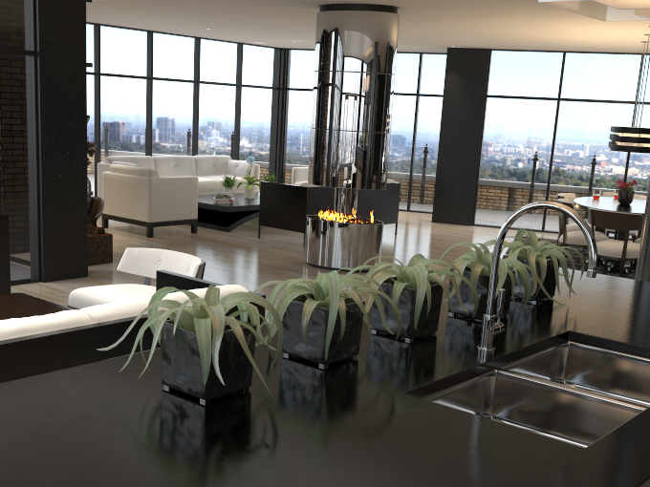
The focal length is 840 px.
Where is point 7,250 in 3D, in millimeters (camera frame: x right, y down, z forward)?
(-2515, 57, 6620)

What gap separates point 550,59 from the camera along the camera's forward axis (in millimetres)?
13182

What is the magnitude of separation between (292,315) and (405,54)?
1346 cm

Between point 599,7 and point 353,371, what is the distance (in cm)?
183

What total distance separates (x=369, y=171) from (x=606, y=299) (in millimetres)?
5984

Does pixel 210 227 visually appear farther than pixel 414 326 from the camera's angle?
Yes

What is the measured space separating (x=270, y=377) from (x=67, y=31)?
21.1ft

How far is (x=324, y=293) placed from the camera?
6.89 ft

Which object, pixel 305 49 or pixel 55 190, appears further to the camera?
pixel 305 49

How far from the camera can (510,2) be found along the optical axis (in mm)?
8061

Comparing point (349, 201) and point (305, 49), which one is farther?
point (305, 49)

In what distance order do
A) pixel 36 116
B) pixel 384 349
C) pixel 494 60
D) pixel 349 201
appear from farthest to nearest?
pixel 494 60 → pixel 349 201 → pixel 36 116 → pixel 384 349

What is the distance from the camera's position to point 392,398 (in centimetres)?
184

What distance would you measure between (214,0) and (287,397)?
7.87 m

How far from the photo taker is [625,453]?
1605mm

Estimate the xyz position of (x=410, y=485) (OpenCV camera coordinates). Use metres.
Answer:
(0.14, 0.41, 1.40)

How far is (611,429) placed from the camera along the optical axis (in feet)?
6.65

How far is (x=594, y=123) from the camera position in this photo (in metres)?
13.1

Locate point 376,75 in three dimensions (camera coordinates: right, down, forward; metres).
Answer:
(0.52, -1.70, 8.80)

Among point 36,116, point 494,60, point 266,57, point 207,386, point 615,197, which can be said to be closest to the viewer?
point 207,386

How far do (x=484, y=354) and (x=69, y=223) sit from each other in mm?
6295

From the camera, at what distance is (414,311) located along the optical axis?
2.31 metres

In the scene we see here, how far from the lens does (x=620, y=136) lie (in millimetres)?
9365
